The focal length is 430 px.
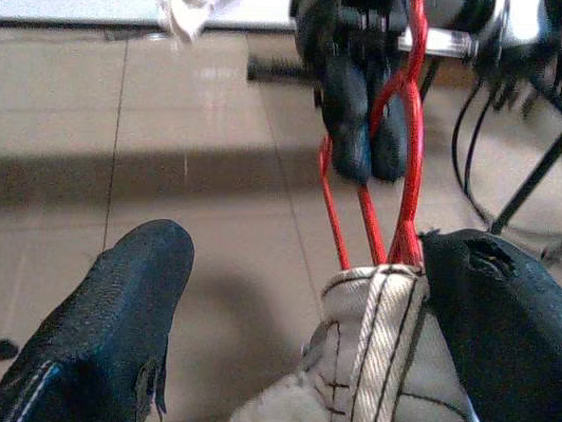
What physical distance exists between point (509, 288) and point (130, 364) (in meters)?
0.061

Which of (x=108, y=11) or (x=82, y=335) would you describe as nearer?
(x=82, y=335)

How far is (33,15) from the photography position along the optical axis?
1.840ft

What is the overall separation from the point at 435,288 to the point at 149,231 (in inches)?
2.44

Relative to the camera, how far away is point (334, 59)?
0.211 m

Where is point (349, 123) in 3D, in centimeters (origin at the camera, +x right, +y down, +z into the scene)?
(3.0, -3.9, 19.4)

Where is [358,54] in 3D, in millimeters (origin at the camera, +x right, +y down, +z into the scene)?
(38, -77, 213)

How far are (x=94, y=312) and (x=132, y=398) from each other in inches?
0.57

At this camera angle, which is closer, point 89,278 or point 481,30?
point 89,278

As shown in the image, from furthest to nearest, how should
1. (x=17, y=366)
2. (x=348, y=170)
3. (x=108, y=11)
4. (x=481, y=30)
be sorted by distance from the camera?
(x=108, y=11) > (x=481, y=30) > (x=348, y=170) > (x=17, y=366)

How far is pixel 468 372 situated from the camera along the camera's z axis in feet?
0.261

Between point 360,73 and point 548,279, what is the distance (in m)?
0.159

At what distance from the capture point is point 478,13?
1.021 feet

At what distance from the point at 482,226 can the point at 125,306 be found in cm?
140.7

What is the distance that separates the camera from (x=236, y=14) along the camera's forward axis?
2.109 ft

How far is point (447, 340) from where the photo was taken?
0.312ft

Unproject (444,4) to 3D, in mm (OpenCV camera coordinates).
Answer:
(115, -145, 304)

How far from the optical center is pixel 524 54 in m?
0.321

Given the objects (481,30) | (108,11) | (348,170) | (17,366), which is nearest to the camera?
(17,366)

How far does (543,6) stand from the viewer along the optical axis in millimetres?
331

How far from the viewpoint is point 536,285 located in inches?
2.75

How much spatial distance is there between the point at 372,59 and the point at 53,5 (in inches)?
22.01
